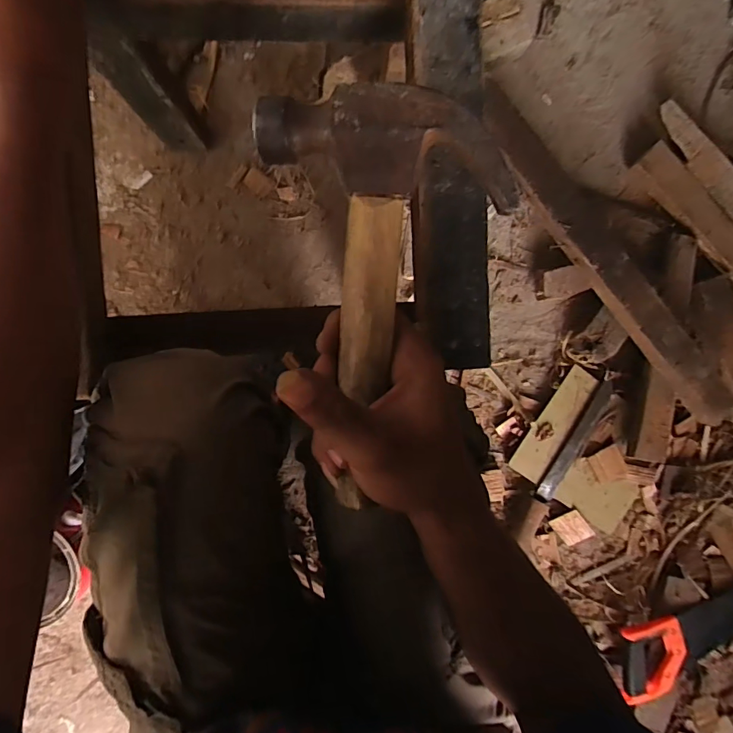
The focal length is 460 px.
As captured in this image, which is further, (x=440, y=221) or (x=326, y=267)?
(x=326, y=267)

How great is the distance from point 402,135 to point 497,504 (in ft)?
2.312

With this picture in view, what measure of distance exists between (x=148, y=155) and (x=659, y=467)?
0.972 m

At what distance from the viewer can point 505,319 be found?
78.2 centimetres

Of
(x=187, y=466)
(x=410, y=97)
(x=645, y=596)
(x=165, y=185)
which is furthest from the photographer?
(x=645, y=596)

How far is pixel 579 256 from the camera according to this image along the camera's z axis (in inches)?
27.16

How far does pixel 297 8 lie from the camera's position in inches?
15.45

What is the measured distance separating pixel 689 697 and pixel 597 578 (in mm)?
303

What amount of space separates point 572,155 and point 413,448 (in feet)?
2.436

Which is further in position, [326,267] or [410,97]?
[326,267]

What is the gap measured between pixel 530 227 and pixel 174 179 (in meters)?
0.574

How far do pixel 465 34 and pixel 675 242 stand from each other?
57.0cm

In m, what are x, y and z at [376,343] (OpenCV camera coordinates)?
(0.005, -0.012, 0.237)

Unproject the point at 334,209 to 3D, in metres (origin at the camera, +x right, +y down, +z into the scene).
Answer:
(-0.051, -0.249, 0.733)

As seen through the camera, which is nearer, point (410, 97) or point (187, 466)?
point (410, 97)

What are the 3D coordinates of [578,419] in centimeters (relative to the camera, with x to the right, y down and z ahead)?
(35.5, 8.8, 77.6)

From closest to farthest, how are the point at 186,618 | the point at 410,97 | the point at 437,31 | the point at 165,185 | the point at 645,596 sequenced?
the point at 410,97, the point at 186,618, the point at 437,31, the point at 165,185, the point at 645,596

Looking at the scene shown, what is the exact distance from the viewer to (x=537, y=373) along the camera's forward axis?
0.779m

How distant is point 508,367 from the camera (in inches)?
30.71

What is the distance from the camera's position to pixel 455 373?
77.9 centimetres

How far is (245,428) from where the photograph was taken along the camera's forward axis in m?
0.279

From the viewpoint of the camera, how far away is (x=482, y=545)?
271 mm

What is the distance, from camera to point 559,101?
76.4 centimetres
